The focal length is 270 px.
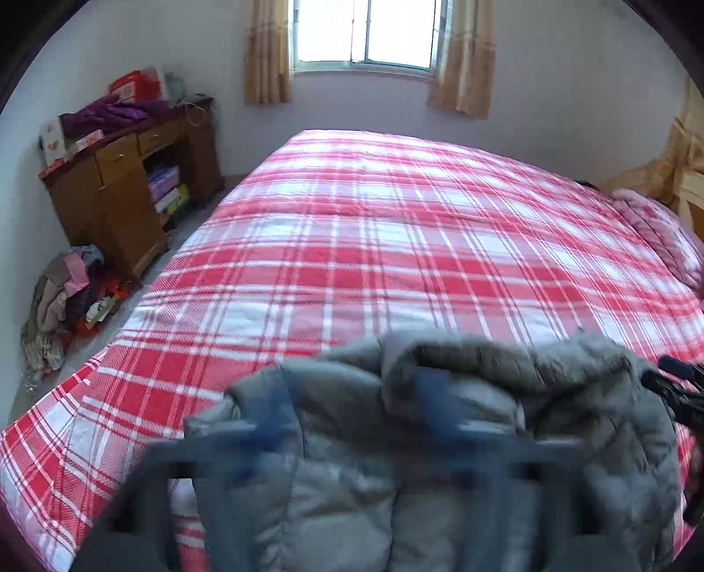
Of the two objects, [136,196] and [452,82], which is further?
[452,82]

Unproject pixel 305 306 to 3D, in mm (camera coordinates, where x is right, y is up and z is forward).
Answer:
(-49, -4, 264)

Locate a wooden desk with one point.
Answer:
[119,190]

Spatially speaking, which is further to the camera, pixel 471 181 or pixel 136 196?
pixel 136 196

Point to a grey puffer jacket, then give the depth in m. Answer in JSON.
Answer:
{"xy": [440, 484], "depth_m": 0.131}

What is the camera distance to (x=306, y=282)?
0.945ft

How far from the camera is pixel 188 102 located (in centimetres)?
108.3

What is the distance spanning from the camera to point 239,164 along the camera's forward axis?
1719 millimetres

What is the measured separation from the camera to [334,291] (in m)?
0.283

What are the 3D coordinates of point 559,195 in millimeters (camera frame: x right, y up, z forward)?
(688, 361, 664)

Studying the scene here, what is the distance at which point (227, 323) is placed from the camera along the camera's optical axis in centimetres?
24.5

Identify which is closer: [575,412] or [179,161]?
[575,412]

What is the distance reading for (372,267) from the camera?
12.41 inches

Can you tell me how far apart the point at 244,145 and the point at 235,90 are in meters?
0.448

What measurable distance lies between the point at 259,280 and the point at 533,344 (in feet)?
1.027

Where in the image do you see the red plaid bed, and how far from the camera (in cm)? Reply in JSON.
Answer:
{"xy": [396, 229], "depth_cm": 38.3}

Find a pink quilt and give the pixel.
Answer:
(660, 232)

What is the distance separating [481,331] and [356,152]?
621 mm

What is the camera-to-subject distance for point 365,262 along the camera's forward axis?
320mm

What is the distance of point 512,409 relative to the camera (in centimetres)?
14.7

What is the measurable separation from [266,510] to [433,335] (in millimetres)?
140
